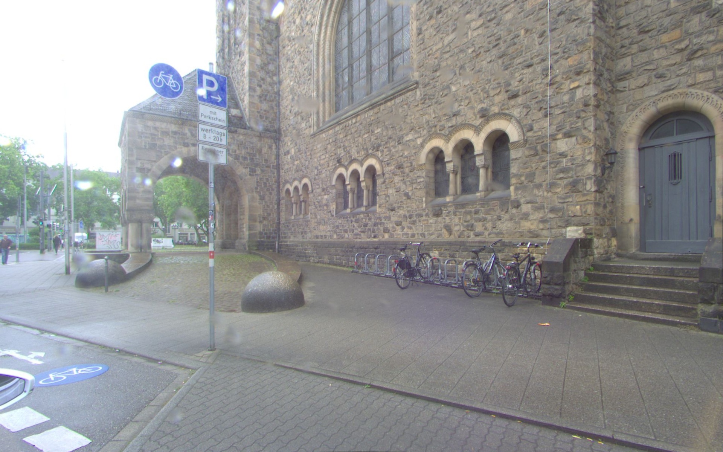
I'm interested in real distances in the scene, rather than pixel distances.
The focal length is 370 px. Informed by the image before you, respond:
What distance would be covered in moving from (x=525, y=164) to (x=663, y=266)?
3.25 m

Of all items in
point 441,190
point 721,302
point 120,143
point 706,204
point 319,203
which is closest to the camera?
point 721,302

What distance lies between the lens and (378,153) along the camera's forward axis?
13113 millimetres

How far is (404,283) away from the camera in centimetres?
1009

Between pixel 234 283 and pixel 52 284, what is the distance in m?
5.53

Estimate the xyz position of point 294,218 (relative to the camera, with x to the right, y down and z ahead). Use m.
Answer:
(-3.49, -0.72, 19.16)

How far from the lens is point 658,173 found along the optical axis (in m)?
7.58

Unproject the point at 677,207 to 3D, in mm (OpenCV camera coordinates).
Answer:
(6252, -482, 7332)

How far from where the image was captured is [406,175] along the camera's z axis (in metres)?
12.0

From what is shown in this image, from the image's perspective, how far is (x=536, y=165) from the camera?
8.31 m

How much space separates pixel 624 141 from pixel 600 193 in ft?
4.50

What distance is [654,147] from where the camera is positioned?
7.64 meters

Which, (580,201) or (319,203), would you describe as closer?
(580,201)

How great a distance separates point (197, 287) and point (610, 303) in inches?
382

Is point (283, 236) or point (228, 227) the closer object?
point (283, 236)

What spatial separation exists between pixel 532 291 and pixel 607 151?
3172 mm

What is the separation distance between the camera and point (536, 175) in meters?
8.31

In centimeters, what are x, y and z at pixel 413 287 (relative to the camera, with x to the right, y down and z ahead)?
(135, 136, 962)

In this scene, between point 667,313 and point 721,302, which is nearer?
point 721,302

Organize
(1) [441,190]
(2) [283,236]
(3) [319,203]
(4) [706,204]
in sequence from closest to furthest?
(4) [706,204]
(1) [441,190]
(3) [319,203]
(2) [283,236]

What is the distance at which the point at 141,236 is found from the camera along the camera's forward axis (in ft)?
64.1

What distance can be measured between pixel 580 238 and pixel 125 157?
19.8 metres

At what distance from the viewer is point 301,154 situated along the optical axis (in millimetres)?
18339
